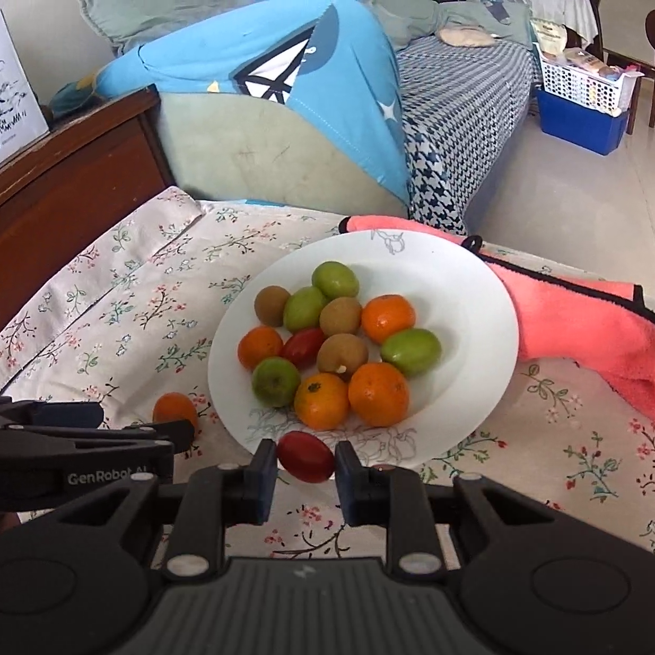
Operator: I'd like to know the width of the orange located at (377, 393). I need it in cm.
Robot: 3.2 cm
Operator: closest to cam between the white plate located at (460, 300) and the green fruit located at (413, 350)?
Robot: the green fruit
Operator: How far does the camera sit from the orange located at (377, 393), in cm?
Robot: 20.1 cm
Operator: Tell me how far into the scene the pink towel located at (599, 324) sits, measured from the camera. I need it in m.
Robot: 0.189 m
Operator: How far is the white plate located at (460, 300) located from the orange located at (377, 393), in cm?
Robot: 10.2 cm
